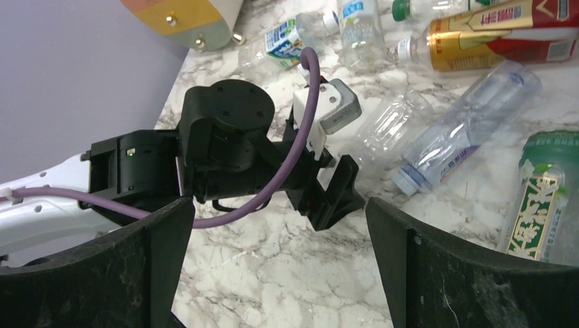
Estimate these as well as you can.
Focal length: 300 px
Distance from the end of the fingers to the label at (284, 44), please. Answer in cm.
43.3
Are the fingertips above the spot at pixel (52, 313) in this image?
yes
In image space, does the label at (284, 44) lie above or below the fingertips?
above
